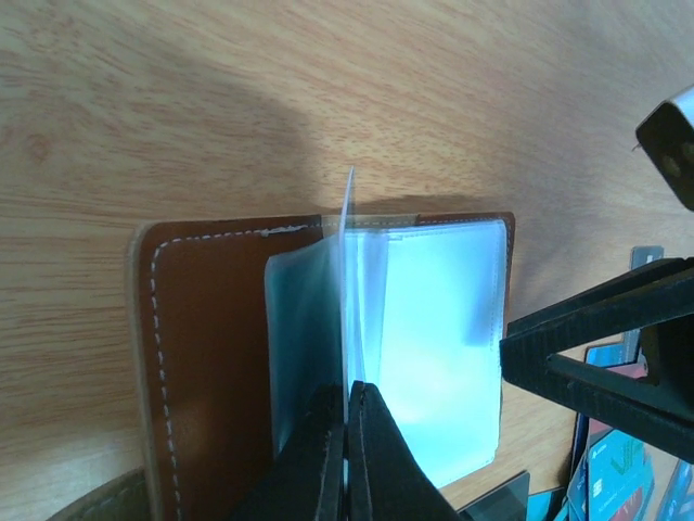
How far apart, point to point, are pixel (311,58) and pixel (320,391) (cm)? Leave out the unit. 8.9
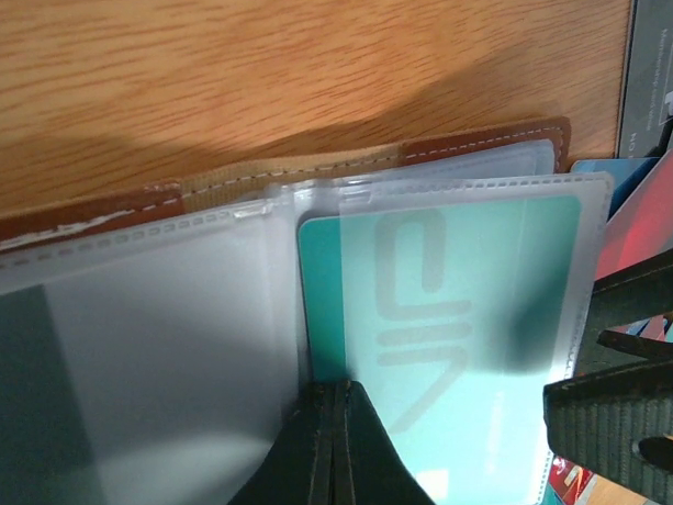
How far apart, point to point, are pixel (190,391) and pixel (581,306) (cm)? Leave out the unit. 8.2
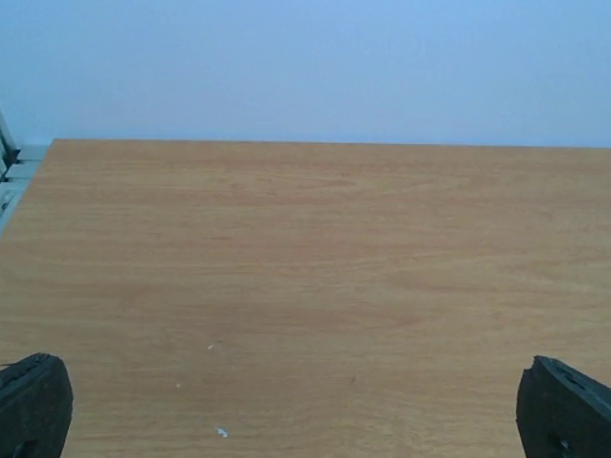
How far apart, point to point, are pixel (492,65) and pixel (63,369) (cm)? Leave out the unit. 48.3
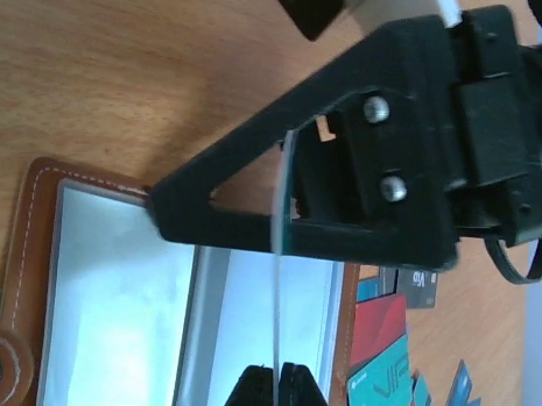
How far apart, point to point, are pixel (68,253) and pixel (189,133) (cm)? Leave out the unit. 6.9
